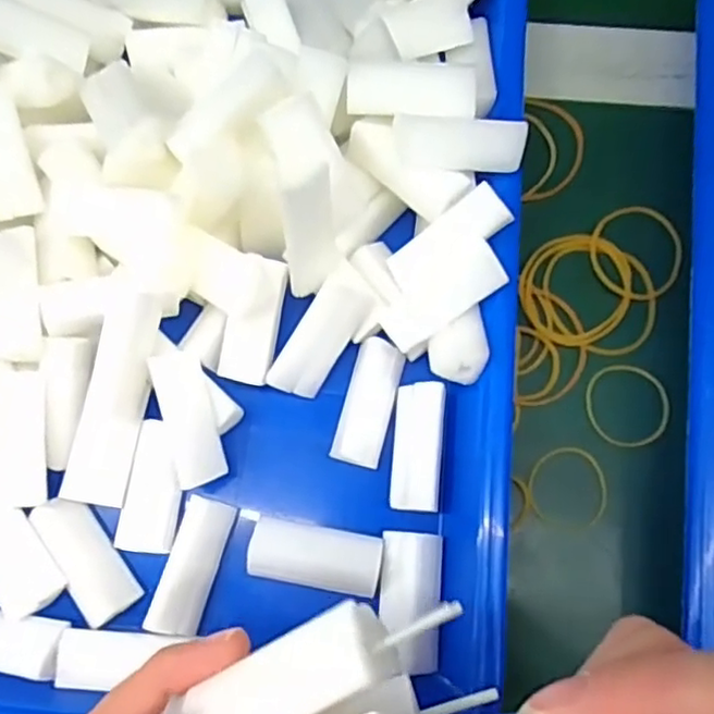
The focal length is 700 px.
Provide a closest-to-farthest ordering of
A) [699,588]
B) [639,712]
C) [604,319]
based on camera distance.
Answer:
[639,712] → [699,588] → [604,319]

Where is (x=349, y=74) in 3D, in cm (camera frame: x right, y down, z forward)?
(-0.2, -9.7, 24.1)

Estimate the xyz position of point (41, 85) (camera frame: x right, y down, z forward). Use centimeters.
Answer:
(-11.0, -9.5, 24.4)

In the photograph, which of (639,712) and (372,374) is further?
(372,374)

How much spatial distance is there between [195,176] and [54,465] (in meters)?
0.110

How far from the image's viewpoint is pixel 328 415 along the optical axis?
0.263m

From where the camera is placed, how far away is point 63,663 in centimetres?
22.6

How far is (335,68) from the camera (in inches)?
9.57

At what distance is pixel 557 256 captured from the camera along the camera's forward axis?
0.287 metres

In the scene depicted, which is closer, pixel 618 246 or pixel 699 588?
pixel 699 588

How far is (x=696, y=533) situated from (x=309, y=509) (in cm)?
13.3

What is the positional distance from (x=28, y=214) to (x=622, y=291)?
0.757ft

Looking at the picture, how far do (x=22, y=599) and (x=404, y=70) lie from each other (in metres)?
0.221

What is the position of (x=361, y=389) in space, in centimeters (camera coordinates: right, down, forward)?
(0.2, 1.2, 25.7)

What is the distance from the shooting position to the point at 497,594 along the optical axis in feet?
0.738

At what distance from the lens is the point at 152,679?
16.7 cm

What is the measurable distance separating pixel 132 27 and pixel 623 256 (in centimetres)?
21.5

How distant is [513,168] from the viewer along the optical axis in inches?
9.91

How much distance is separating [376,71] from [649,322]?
0.478 ft

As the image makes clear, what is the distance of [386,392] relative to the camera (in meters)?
0.259

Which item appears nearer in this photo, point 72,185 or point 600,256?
point 72,185

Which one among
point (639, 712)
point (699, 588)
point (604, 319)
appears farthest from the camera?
point (604, 319)

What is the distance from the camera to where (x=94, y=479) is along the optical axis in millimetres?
245
